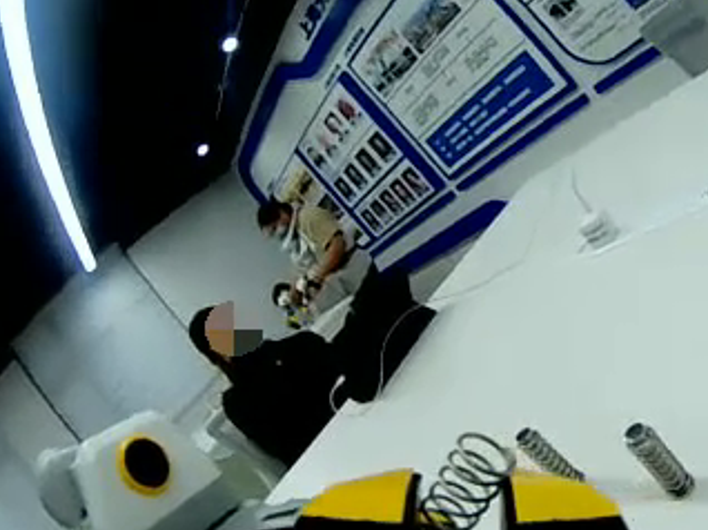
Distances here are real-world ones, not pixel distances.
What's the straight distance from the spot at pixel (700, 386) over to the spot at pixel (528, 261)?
~0.483 m
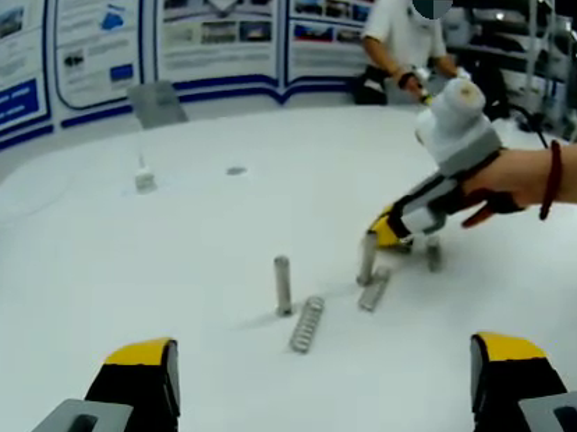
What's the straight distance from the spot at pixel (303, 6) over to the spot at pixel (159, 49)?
~1.191 m
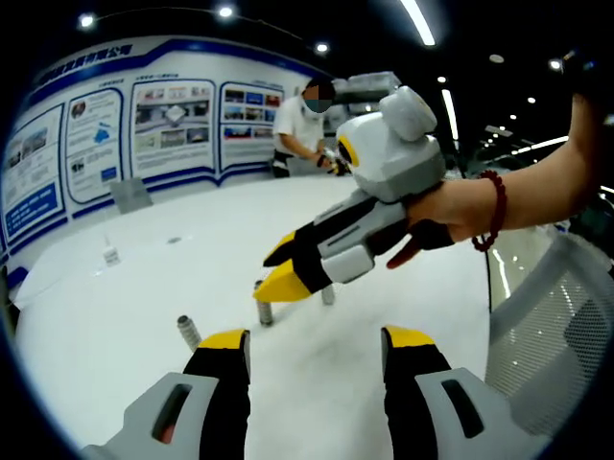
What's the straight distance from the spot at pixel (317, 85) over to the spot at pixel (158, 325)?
~1.608 m
